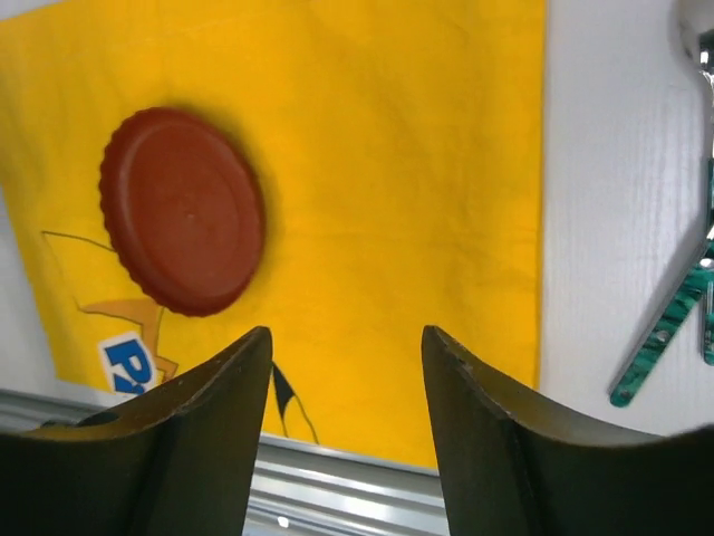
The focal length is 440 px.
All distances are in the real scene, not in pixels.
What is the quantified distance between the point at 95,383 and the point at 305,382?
0.977 feet

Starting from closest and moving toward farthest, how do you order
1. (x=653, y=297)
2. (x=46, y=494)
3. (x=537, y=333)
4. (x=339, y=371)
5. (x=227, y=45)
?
1. (x=46, y=494)
2. (x=653, y=297)
3. (x=537, y=333)
4. (x=227, y=45)
5. (x=339, y=371)

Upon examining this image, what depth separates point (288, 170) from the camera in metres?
0.321

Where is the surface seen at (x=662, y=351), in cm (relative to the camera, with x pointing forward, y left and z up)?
(25.5, -18.0, -4.7)

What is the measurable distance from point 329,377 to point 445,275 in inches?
5.42

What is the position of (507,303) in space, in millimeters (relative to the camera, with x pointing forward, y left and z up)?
(286, -98, -21)

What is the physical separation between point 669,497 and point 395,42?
27.7 centimetres

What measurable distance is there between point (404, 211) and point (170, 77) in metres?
0.215

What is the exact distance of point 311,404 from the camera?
38.3 cm

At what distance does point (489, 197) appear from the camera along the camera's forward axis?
27.0cm

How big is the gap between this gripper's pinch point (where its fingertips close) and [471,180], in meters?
0.163

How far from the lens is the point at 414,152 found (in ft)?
0.920

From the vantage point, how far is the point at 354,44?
27.6 centimetres

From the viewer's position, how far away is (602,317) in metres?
0.265

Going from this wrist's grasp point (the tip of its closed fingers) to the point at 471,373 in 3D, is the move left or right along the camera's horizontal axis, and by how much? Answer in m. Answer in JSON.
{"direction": "right", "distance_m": 0.030}

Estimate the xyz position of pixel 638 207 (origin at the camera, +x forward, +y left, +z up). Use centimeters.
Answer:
(24.1, -15.7, 3.6)

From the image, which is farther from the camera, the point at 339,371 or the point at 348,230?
the point at 339,371

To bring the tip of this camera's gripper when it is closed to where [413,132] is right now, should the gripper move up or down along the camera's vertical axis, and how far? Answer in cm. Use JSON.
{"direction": "up", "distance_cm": 10.9}

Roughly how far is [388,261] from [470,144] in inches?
3.77

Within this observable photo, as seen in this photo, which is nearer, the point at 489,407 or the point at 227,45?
the point at 489,407

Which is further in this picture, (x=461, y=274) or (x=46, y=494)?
(x=461, y=274)

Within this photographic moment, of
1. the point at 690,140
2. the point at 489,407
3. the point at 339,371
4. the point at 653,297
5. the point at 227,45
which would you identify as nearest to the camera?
the point at 489,407

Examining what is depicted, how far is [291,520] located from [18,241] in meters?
0.428

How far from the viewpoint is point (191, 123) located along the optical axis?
34.4cm

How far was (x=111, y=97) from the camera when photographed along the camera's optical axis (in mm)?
370

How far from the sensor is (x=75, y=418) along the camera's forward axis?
548mm

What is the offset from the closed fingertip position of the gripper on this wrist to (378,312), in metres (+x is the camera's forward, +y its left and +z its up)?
(0.178, -0.020, -0.010)
